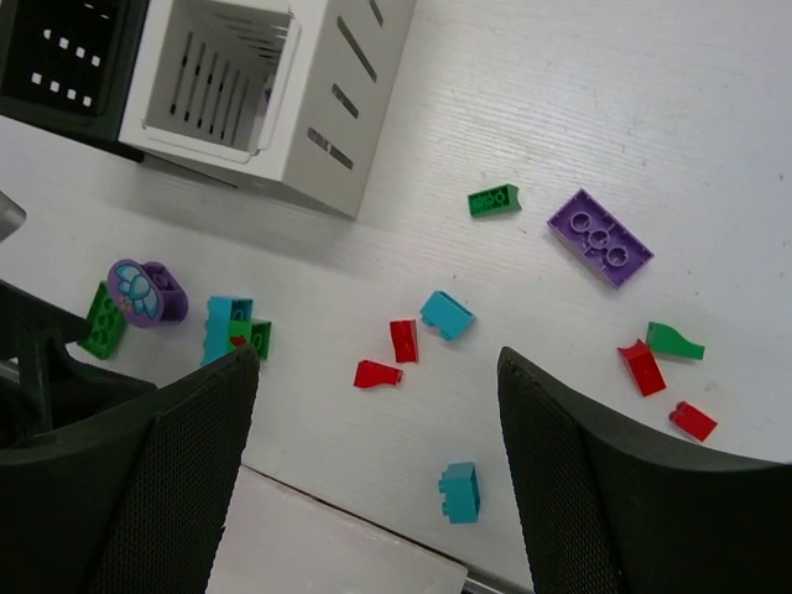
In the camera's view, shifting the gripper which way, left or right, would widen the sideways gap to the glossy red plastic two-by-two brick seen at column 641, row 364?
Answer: Left
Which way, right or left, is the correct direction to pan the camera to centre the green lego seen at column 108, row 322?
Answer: Left
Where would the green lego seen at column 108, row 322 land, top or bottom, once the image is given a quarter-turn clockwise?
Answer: Top
